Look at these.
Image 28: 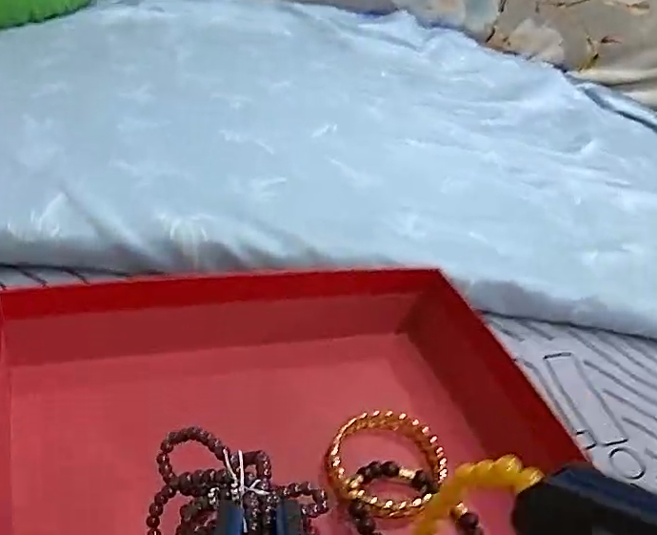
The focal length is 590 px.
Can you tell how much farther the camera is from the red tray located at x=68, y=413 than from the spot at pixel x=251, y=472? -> 11.5 cm
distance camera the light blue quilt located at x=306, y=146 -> 47.9 cm
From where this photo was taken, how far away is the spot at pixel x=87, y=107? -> 46.8 cm
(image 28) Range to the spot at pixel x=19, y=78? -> 51.6 cm
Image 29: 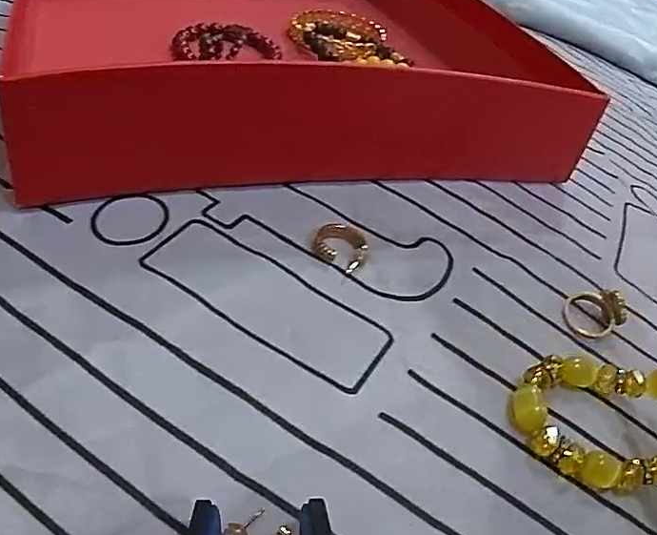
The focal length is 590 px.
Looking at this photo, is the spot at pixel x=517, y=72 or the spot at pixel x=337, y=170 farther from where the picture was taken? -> The spot at pixel x=517, y=72
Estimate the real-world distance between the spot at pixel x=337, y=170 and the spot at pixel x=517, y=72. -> 13.9 cm
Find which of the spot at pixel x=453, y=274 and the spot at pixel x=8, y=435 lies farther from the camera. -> The spot at pixel x=453, y=274
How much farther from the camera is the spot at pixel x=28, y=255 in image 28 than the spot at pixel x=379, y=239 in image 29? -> 10.9 cm
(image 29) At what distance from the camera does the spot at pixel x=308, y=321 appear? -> 16.9 cm
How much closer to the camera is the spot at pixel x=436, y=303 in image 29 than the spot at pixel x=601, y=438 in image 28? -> 12.7 cm
